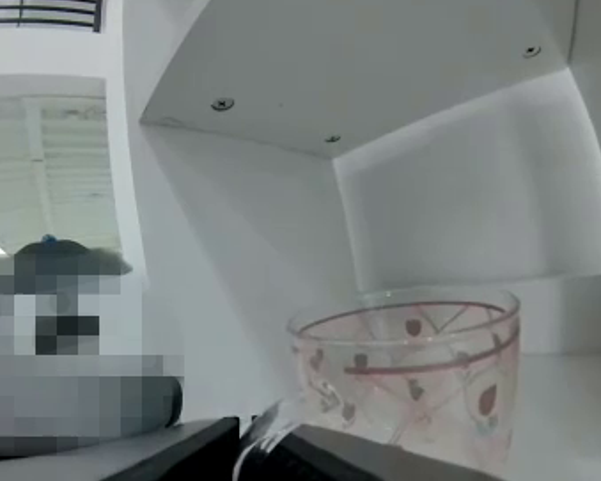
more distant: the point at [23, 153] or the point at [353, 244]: point at [23, 153]
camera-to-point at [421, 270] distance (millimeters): 288
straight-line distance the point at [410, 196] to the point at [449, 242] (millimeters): 64
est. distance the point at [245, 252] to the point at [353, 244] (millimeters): 163
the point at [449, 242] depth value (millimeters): 269
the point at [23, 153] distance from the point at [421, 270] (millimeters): 3107
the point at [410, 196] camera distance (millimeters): 297
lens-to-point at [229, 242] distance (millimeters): 195
